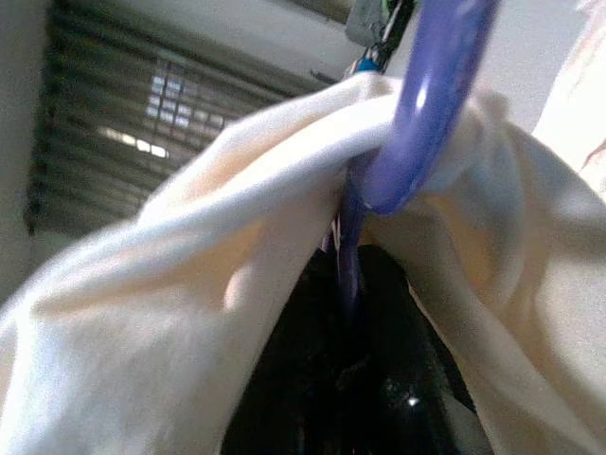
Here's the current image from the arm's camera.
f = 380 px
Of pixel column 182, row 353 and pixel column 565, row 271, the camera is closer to pixel column 182, row 353.
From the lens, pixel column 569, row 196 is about 8.2 cm away.
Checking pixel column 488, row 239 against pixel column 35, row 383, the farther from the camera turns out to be pixel column 488, row 239.
